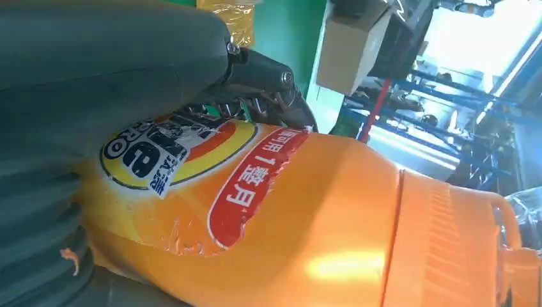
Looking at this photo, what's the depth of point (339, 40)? 76.5 cm
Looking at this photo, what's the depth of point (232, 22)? 40.7 cm
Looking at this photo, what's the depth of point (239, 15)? 41.4 cm
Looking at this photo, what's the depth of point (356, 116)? 253.6 cm
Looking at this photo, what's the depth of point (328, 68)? 83.2 cm
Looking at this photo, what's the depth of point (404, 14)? 91.9 cm
